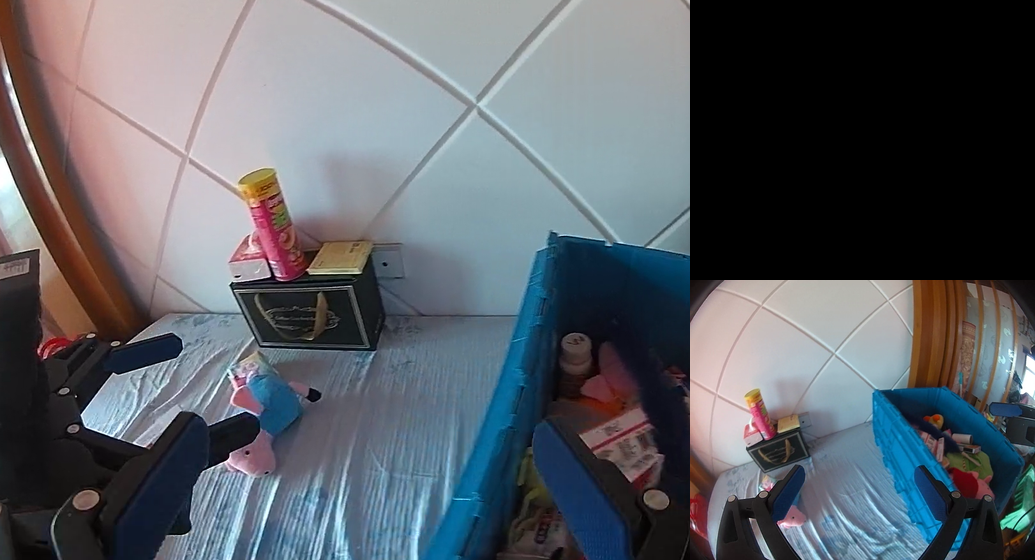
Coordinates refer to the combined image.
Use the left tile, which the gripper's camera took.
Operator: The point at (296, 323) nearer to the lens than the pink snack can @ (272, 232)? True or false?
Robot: false
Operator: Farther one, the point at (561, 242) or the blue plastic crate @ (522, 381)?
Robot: The point at (561, 242) is the farther one.
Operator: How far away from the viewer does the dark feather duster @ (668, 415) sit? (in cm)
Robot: Approximately 30.2 cm.
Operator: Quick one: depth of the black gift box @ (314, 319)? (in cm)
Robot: Estimated at 77.8 cm.
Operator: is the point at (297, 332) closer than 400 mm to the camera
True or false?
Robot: false
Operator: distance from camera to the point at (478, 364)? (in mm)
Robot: I'd say 697 mm.
